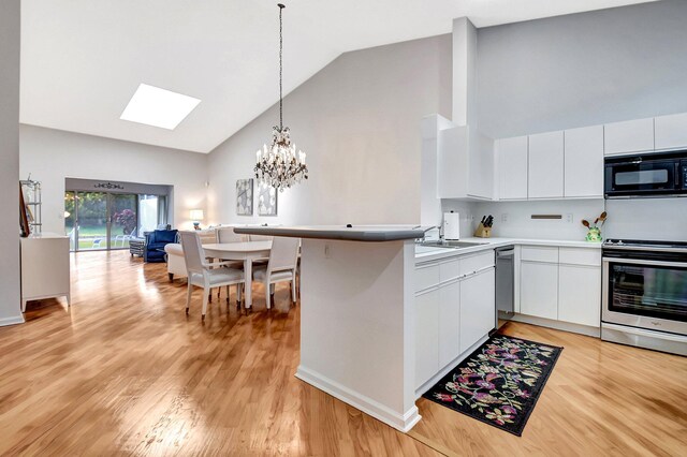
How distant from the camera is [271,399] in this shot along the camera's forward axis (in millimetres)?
2008

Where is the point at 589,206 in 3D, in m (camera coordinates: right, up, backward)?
(2.61, 0.23, -3.51)

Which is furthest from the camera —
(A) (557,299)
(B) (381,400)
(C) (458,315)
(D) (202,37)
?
(D) (202,37)

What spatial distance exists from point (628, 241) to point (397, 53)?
13.6ft

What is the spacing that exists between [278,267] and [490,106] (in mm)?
3332

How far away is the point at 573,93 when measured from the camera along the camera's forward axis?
12.0 ft

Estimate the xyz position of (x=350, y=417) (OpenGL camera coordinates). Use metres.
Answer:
(0.04, -1.05, -1.83)

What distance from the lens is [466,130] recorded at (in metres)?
3.37

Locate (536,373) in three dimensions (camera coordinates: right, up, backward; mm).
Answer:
(1386, -1046, -2381)

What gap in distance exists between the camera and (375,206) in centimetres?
571

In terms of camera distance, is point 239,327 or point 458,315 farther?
point 239,327

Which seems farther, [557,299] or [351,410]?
[557,299]

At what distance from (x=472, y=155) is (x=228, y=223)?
24.5 ft

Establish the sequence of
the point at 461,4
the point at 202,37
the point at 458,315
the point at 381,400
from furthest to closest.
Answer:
the point at 202,37
the point at 461,4
the point at 458,315
the point at 381,400

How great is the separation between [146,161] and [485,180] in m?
8.87

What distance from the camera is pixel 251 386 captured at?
2.16 meters

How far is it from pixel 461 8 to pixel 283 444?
4.69 m

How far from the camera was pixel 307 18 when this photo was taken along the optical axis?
4891mm

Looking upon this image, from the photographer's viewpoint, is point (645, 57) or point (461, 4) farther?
point (461, 4)

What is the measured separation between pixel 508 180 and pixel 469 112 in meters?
0.98

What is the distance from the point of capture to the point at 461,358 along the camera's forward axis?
99.0 inches

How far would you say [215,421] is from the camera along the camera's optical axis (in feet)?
5.91

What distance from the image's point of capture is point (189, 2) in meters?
4.60
